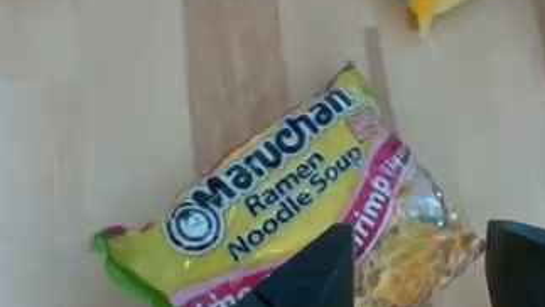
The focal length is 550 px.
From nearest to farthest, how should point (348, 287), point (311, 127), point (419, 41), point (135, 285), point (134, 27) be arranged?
1. point (348, 287)
2. point (135, 285)
3. point (311, 127)
4. point (134, 27)
5. point (419, 41)

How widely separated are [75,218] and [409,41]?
0.183 meters

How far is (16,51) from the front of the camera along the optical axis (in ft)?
0.795

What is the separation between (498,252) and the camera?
0.095m

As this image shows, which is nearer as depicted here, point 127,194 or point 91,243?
point 91,243

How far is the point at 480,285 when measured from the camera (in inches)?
10.48

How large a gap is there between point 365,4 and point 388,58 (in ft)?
0.105

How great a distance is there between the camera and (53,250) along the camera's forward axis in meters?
0.227

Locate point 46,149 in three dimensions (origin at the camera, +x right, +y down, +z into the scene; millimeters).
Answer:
(-88, -2, 236)

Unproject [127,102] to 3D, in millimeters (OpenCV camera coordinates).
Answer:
(-60, -22, 248)

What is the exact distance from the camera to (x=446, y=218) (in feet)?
0.767

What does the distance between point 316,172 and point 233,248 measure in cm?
4.5

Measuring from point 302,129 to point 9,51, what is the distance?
0.122 m

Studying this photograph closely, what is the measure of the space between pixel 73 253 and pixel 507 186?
21.3 centimetres

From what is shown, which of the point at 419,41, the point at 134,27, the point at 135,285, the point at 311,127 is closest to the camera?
the point at 135,285

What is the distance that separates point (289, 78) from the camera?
269 millimetres

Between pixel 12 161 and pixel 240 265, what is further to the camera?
pixel 12 161

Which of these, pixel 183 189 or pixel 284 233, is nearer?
pixel 284 233

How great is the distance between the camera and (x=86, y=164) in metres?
0.238

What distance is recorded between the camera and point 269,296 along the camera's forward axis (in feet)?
0.246

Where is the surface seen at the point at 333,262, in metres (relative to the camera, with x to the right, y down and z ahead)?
(0.010, 0.017, 0.085)

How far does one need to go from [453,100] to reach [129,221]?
17.4 centimetres

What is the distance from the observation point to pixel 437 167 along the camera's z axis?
0.276m
